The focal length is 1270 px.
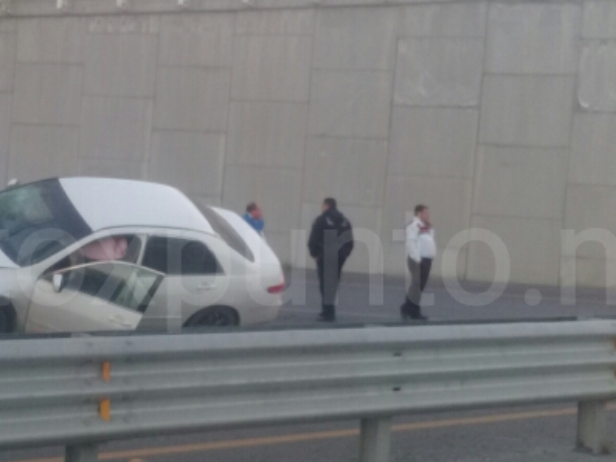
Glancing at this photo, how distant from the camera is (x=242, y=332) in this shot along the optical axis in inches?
283

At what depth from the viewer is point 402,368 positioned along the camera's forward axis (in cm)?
760

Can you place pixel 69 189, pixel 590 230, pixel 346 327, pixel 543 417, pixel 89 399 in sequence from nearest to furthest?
pixel 89 399
pixel 346 327
pixel 543 417
pixel 69 189
pixel 590 230

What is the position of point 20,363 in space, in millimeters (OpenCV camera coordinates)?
(-1400, 647, 6088)

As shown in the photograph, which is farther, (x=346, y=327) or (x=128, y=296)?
(x=128, y=296)

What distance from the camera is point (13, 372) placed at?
6.09m

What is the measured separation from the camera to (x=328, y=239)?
17498 millimetres

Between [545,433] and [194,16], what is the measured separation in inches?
916

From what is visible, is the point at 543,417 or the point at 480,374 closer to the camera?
the point at 480,374

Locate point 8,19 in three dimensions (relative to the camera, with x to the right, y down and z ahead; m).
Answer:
(-7.82, -5.55, 32.84)

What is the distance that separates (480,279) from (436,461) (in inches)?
819

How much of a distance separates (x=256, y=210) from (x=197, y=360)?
1473cm

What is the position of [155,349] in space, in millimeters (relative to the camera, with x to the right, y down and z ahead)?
(-789, 617, 6537)

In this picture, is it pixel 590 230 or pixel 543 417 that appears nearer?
pixel 543 417

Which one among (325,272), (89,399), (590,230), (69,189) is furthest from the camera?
(590,230)

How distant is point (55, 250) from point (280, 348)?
4.72 meters

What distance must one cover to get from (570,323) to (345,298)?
1388 cm

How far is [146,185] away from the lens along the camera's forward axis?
1312cm

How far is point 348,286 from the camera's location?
2606cm

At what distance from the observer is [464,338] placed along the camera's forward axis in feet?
26.1

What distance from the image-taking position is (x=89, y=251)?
11.4 meters

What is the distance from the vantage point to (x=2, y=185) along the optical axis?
3238 centimetres

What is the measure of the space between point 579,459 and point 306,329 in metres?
2.33
